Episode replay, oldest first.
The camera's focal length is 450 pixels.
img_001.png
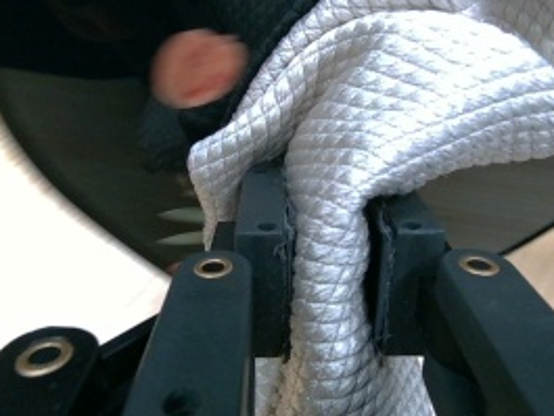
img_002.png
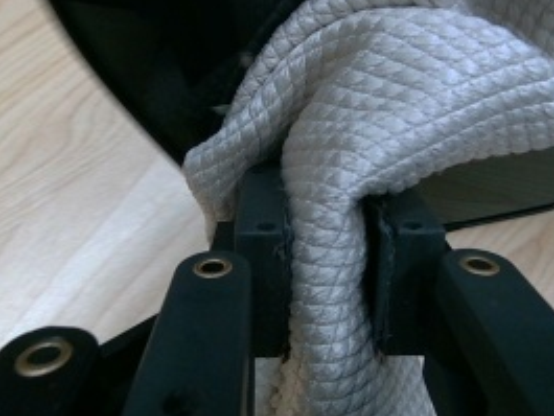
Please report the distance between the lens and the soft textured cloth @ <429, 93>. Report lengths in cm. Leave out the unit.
8.0

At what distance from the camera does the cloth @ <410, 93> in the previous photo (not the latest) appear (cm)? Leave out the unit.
8.4

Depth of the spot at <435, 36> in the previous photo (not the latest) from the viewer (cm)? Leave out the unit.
8.3

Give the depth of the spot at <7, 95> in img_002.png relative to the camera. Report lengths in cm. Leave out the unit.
17.9

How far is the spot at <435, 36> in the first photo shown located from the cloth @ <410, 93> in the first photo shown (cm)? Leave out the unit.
1.1

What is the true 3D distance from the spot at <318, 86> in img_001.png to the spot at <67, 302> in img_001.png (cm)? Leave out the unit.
13.7

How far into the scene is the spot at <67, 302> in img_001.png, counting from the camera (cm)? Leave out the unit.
17.7

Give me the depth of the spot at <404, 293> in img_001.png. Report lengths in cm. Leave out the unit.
8.3

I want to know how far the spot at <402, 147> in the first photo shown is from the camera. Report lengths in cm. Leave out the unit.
8.5

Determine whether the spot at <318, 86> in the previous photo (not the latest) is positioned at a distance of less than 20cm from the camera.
Yep

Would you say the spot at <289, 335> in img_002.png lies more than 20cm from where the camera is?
Nope

